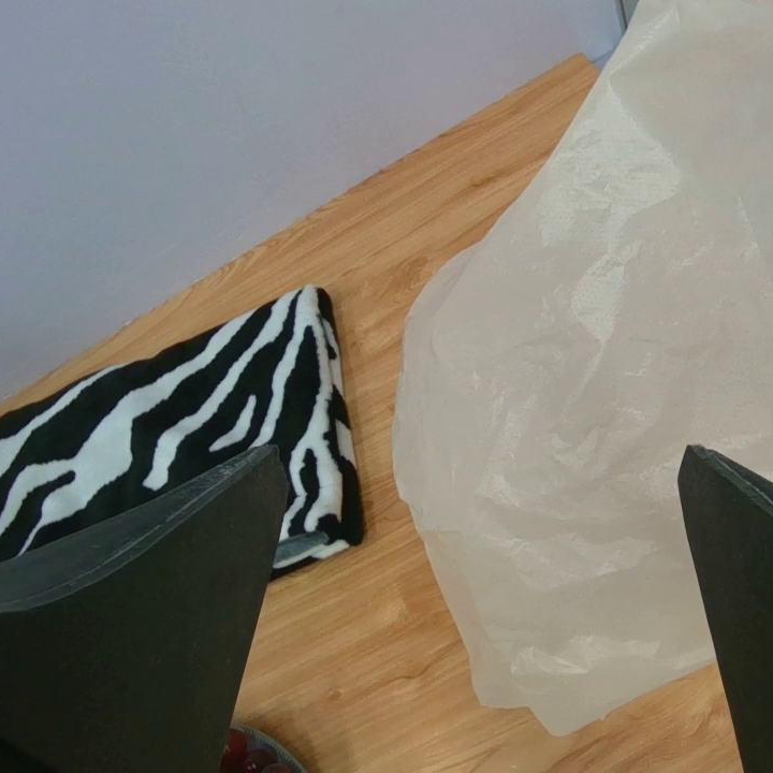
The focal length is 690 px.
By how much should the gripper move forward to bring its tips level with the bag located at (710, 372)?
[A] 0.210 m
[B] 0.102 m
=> [B] 0.102 m
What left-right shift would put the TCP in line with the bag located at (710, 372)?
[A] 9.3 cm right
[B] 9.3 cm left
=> [A] 9.3 cm right
